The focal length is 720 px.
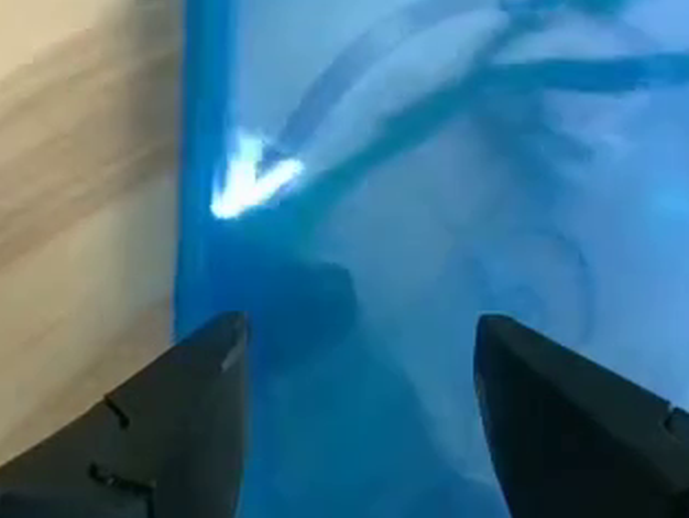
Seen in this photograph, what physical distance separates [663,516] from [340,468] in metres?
0.10

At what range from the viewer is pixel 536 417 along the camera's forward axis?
0.286 ft

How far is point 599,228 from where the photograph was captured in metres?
0.20

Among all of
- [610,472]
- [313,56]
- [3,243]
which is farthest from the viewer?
[313,56]

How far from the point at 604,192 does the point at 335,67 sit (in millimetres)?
96

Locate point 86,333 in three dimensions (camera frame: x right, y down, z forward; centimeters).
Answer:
(-4.6, 1.3, 12.5)

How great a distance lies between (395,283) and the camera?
0.16m

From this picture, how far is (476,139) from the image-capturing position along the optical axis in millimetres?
170

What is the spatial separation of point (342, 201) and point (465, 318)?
0.05m

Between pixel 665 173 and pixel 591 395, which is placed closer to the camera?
pixel 591 395

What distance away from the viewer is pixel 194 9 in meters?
0.13

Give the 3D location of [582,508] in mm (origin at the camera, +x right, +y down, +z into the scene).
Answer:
(25, 26, 78)

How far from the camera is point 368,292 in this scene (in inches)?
6.05

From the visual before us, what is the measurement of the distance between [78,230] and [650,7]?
175mm

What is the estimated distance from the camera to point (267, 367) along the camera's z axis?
141 mm

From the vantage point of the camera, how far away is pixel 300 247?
14.3cm

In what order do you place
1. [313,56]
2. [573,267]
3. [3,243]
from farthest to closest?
[573,267] > [313,56] > [3,243]

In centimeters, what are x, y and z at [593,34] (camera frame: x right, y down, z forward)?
(6.7, -6.1, 19.3)

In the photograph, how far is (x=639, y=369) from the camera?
0.739 ft

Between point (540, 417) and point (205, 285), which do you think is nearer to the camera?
point (540, 417)

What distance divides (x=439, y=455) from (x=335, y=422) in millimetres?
32

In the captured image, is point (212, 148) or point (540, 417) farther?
point (212, 148)
